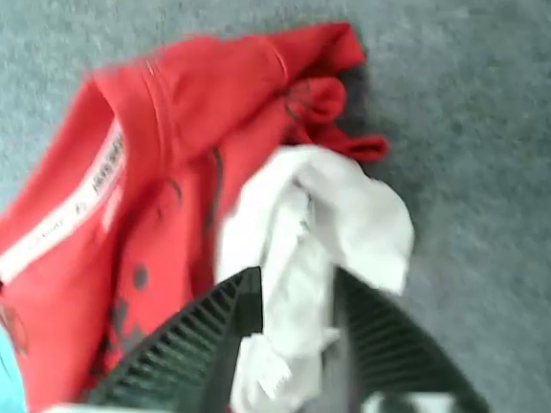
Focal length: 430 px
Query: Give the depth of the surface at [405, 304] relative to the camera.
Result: It's 24.0 centimeters away.
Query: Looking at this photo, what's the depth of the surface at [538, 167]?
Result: Looks like 22.6 centimeters.
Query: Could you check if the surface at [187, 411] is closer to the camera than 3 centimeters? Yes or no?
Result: No
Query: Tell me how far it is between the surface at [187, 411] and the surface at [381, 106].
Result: Somewhere around 20.8 centimeters.
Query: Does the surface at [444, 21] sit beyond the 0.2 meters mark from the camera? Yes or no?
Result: Yes
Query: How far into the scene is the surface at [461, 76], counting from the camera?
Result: Roughly 23.7 centimeters from the viewpoint.
